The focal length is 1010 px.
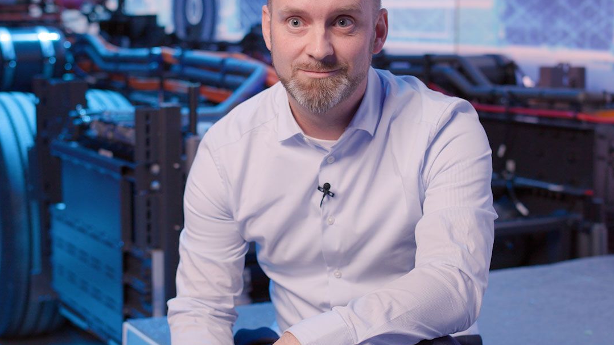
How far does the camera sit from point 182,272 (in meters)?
1.74

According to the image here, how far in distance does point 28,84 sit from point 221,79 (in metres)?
0.99

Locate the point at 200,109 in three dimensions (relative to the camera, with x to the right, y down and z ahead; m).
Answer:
(-0.38, -0.22, 3.61)

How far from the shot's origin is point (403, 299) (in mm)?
1423

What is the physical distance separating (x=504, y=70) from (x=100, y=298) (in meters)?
2.14

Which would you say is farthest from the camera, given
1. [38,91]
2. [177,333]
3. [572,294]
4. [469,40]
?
[469,40]

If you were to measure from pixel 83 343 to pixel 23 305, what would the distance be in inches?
13.1

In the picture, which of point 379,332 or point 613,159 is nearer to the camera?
point 379,332

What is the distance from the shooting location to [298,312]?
1.76 meters

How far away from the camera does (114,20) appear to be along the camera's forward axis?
5.75m

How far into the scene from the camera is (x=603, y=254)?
3386 mm

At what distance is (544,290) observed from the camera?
2.89 m

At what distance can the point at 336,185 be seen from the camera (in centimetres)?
165

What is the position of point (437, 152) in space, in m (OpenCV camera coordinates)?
(0.21, -0.03, 1.61)

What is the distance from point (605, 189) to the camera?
334cm

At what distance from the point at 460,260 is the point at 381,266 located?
21 cm

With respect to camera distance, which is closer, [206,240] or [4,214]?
[206,240]

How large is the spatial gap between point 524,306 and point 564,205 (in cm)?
89

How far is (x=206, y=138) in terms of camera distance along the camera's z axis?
5.67ft

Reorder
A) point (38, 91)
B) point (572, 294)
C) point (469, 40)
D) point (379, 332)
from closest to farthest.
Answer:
point (379, 332) < point (572, 294) < point (38, 91) < point (469, 40)

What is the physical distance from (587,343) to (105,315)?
159 cm

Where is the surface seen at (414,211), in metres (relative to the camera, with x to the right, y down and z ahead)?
(0.17, 0.06, 1.63)

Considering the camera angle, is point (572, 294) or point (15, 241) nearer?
point (572, 294)
